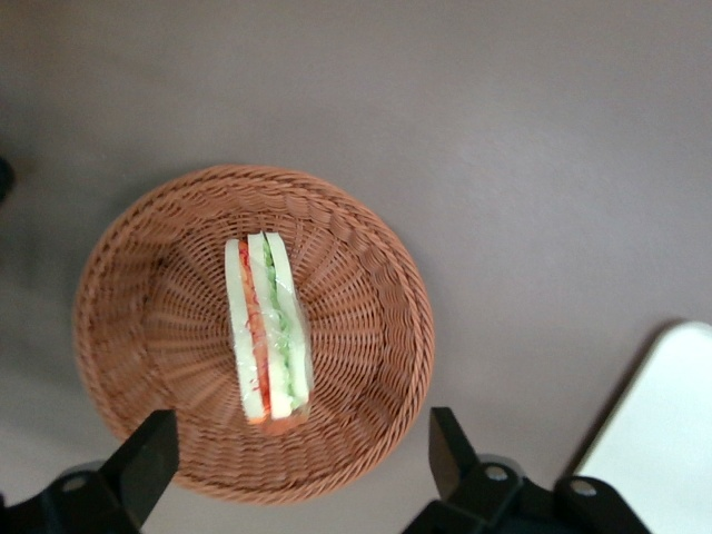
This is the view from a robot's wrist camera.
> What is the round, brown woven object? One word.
basket
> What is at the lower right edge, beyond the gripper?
a white object with a rounded corner
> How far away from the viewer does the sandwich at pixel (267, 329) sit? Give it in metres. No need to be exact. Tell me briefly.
Roughly 0.31m from the viewpoint.
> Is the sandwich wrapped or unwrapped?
wrapped in clear plastic
